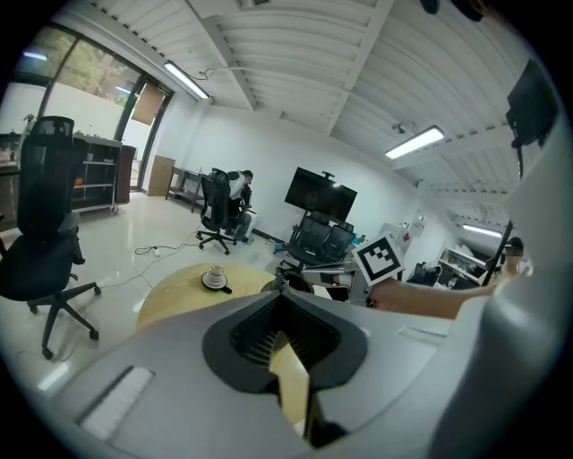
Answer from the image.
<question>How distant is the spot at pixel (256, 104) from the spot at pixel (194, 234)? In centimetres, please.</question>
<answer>It comes to 320.6 centimetres.</answer>
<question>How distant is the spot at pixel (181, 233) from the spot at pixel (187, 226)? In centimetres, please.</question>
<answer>It comes to 30.9 centimetres.</answer>
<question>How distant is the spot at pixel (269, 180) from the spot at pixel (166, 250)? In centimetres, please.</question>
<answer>It comes to 232.5 centimetres.</answer>
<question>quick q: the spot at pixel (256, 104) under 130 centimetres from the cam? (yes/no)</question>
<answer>No</answer>
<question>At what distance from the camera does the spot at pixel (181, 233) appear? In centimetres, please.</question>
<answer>186.0 centimetres or so.</answer>
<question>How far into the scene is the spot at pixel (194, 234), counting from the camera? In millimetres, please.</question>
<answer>Close to 2026 millimetres.</answer>
